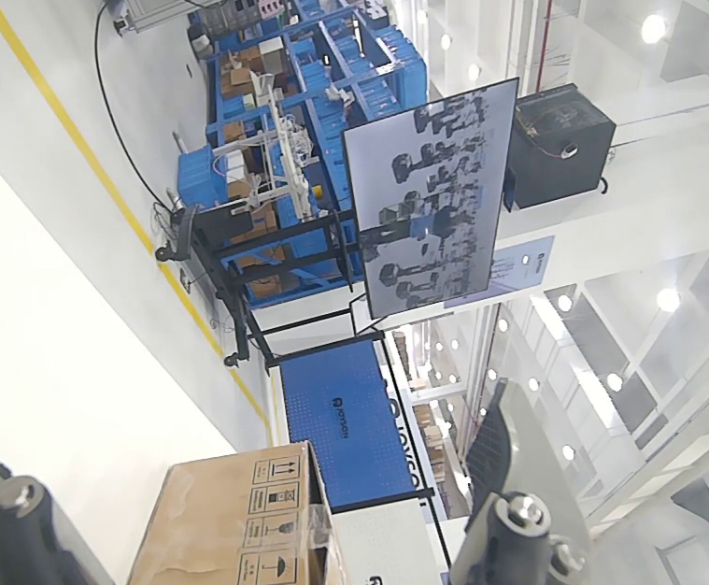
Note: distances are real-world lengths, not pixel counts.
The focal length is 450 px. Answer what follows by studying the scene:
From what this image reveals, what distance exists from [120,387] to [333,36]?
5.229 meters

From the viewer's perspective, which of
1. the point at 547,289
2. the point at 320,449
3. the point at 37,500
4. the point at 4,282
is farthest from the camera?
the point at 547,289

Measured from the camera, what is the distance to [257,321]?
380.2 centimetres

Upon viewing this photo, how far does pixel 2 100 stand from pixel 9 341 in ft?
4.584

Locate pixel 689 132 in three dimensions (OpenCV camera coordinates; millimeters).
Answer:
(2655, -1260, 4061)

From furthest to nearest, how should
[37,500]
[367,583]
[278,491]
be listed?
[367,583] > [278,491] > [37,500]

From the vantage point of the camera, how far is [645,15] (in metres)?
4.611

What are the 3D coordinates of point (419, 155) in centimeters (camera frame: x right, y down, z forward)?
(31.5, -66.9, 241.7)

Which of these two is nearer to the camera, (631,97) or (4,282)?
(4,282)

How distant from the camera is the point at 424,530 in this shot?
3069mm

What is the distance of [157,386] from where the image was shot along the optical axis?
1.581 ft

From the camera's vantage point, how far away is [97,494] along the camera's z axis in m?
0.314

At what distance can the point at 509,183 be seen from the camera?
3692 mm

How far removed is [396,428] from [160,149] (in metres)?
2.680

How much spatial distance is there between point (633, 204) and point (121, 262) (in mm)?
3586

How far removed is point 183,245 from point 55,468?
2105 millimetres

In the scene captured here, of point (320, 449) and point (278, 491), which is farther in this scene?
point (320, 449)

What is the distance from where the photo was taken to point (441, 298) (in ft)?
10.762

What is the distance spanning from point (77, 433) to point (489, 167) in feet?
8.358

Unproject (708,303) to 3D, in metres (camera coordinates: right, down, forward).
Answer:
(3.349, 0.110, 4.663)

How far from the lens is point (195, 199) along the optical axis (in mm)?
2928

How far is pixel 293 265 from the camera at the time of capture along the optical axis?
300.9cm
